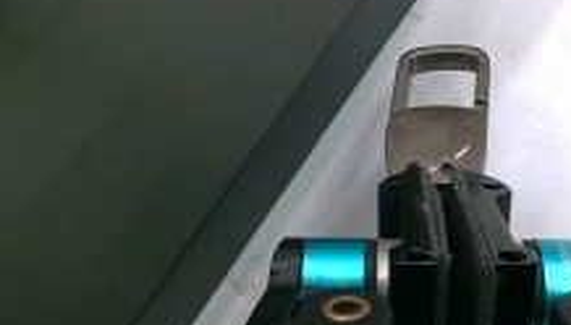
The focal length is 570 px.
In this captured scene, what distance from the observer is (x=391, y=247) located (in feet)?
0.277

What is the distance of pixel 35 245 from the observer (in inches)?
6.57

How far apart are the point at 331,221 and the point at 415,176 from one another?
4.7cm

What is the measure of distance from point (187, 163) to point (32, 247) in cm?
4.7

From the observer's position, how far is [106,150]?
0.170 m

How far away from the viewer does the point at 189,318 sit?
5.74 inches

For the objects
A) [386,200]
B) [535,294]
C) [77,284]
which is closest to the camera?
[535,294]

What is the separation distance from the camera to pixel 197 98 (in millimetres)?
168

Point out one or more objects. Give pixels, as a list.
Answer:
- small metal clip (438, 114)

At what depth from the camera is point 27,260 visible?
0.166 metres

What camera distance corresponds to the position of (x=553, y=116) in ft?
0.463

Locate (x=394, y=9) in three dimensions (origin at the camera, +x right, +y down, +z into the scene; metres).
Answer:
(0.029, -0.041, 0.152)

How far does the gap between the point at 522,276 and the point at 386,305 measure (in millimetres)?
20

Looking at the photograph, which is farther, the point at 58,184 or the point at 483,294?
the point at 58,184

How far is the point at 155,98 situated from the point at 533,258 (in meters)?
0.124

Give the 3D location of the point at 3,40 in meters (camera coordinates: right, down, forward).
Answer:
(-0.083, -0.036, 0.190)

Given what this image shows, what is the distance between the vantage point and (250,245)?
0.152 metres

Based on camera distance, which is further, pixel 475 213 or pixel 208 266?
pixel 208 266
